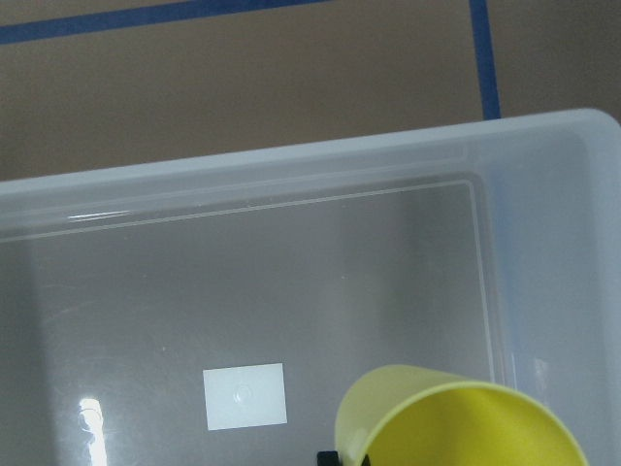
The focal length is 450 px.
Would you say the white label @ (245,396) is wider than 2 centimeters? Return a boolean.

True

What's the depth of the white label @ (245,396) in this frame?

258 millimeters

